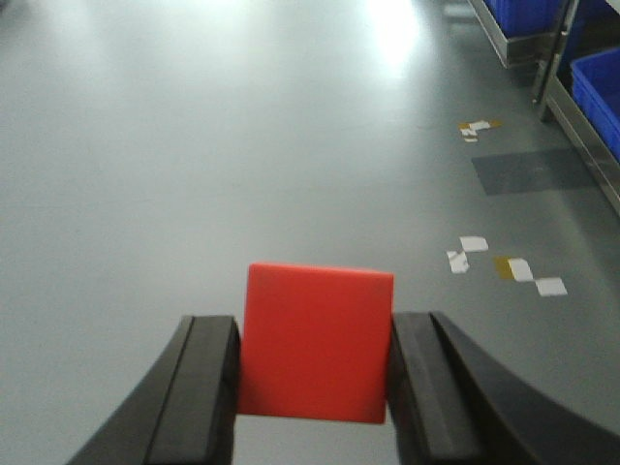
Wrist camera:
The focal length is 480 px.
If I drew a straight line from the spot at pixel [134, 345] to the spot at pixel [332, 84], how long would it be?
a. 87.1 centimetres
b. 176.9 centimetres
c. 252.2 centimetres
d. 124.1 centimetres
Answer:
d
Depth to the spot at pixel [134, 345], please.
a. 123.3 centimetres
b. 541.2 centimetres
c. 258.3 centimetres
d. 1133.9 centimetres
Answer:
a
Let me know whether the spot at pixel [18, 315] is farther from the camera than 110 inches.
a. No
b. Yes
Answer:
a
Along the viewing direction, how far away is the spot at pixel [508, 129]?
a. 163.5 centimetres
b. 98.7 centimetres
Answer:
a
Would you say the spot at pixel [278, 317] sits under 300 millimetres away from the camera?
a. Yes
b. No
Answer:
a
